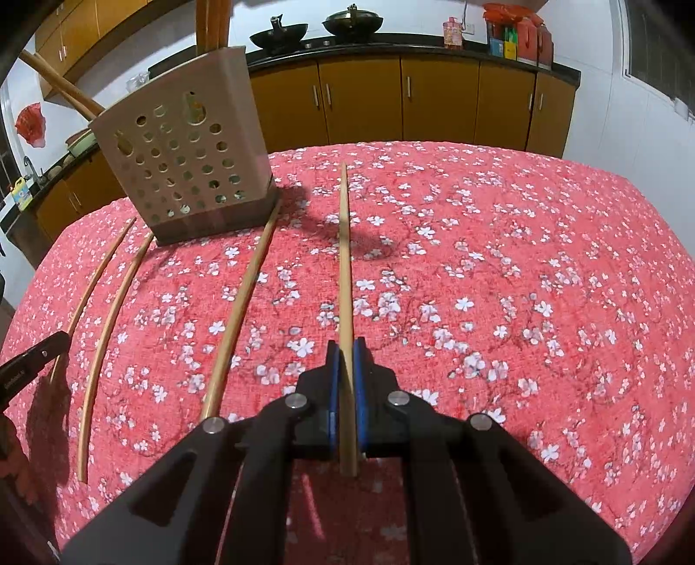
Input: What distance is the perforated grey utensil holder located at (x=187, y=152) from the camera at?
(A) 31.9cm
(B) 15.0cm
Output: B
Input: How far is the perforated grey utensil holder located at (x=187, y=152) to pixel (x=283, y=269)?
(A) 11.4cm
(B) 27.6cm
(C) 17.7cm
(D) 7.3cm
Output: A
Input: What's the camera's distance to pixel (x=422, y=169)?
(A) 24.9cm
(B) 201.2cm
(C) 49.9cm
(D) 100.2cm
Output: A
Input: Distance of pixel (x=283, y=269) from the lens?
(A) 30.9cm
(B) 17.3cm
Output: B
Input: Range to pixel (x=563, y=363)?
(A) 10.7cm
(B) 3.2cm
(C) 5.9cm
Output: A
